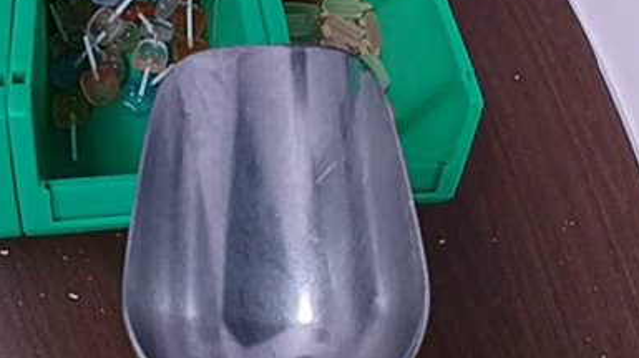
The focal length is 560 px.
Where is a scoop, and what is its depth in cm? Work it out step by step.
Pixel: (274, 284)
Endpoints: (123, 301), (427, 301)
Size in pixels = 427 - 123 = 304 px
Real size ≈ 5.8 cm
Depth = focal length * real size / size in pixels = 560 * 5.8 / 304 = 10.7 cm
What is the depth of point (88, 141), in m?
0.306
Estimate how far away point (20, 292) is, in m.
0.313
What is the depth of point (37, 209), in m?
0.245
